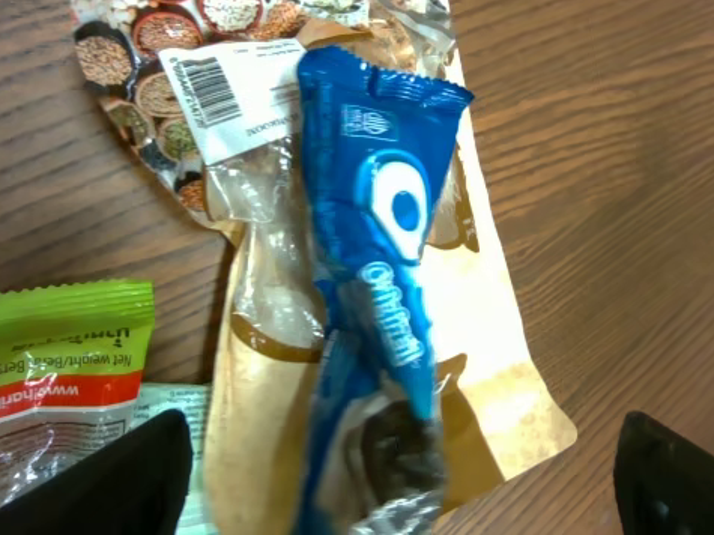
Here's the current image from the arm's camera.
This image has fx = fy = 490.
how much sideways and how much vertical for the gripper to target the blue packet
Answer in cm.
Left by 0.3 centimetres, up by 4.8 centimetres.

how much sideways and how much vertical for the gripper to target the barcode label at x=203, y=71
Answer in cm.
Left by 6.3 centimetres, up by 5.9 centimetres.

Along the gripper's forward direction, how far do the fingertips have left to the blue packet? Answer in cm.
8.7 centimetres.

